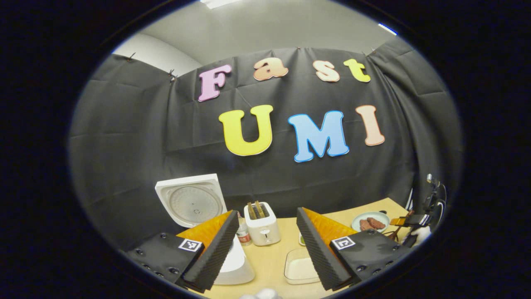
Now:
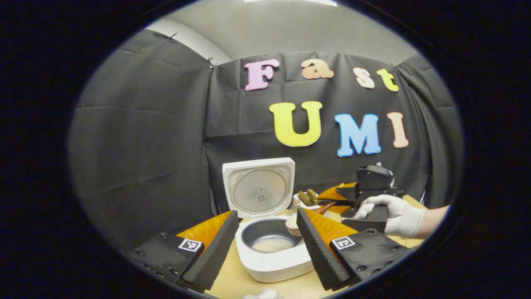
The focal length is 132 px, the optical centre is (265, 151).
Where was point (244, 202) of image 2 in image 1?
[184, 215]
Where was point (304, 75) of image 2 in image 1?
[256, 77]
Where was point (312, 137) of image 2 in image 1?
[264, 144]
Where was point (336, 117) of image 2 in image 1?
[290, 119]
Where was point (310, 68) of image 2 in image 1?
[263, 69]
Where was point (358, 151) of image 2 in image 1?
[320, 154]
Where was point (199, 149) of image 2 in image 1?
[161, 163]
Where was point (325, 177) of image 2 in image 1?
[284, 185]
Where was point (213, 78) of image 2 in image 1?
[172, 92]
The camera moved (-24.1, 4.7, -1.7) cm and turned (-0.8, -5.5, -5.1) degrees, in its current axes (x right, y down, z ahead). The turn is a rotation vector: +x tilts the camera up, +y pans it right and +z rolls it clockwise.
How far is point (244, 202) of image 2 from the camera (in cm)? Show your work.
Same point in image 1: (184, 215)
Lens distortion: too large to triangulate
Depth by eye ≈ 46.7 cm
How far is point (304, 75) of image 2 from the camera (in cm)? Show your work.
Same point in image 1: (256, 77)
Lens distortion: too large to triangulate
Depth by eye ≈ 86.1 cm
